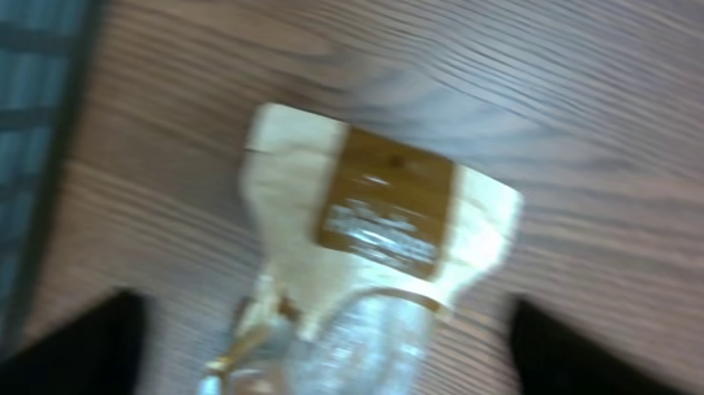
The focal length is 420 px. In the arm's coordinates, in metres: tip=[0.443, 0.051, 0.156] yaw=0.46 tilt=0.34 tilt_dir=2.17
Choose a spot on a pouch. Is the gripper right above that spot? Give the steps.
Pouch: at (380, 207)
Where the gripper would land: (332, 202)
Offset right in the image ≈ 0.023 m
Offset up in the image ≈ -0.003 m
Image right, in the arm's axes = (cos(yaw), sin(yaw)) = (cos(0.46), sin(0.46)) = (0.896, 0.444)
Image up, in the arm's axes = (-sin(yaw), cos(yaw)) = (-0.444, 0.896)
Move = offset right * image right + offset up * image up = 0.023 * (0.896, 0.444) + (-0.003) * (-0.444, 0.896) = (0.022, 0.008) m
Target = tip + move = (0.443, 0.051) + (0.022, 0.008) = (0.465, 0.059) m
Length of the move = sqrt(0.022^2 + 0.008^2) = 0.023 m
Lined up (within 0.02 m)? 0.023 >= 0.02, so no
